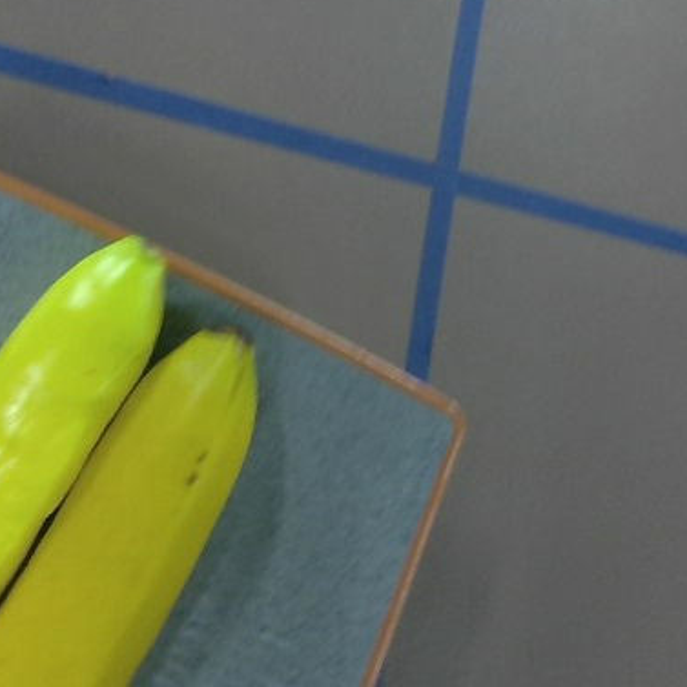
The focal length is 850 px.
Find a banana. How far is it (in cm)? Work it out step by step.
Pixel: (84, 613)
Edges: (70, 495), (191, 570)
Apparent size = √((191 − 70)² + (570 − 495)²) = 142 px
Physical size ≈ 3.7 cm
Depth = focal length × physical size / apparent size = 850 × 3.7 / 142 = 22.1 cm
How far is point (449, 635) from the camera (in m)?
0.31
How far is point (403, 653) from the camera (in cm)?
30.8
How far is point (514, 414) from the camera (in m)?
0.33
